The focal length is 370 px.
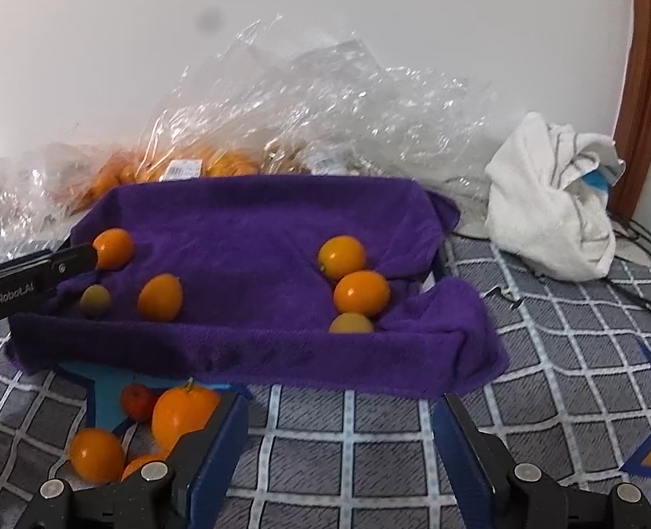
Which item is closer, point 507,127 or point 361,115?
point 361,115

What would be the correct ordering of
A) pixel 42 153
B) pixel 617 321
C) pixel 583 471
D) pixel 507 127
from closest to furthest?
pixel 583 471 → pixel 617 321 → pixel 42 153 → pixel 507 127

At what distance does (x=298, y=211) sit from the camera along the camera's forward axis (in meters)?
0.357

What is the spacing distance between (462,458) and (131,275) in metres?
0.293

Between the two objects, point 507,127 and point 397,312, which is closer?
point 397,312

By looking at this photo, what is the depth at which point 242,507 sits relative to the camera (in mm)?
146

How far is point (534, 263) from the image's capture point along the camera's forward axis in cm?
28.8

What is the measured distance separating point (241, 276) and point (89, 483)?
18.8 centimetres

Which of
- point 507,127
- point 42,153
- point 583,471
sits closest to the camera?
point 583,471

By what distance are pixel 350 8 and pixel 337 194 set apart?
0.269 meters

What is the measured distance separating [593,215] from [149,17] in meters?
0.599

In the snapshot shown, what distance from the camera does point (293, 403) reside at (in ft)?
0.651

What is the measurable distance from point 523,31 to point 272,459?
1.854 feet

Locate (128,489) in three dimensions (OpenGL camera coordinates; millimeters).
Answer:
(-44, -47, -61)

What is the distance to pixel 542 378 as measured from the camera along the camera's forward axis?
0.630 ft

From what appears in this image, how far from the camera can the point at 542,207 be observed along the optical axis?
0.266 meters

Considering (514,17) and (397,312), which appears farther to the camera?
(514,17)

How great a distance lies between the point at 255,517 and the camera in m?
0.142

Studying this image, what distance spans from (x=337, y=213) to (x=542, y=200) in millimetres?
190

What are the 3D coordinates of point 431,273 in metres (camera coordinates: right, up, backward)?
(0.078, -0.006, -0.264)

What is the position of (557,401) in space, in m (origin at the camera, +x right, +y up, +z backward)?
(0.137, -0.077, -0.174)

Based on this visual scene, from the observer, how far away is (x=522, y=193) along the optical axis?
11.46 inches

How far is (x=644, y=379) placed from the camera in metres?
0.185
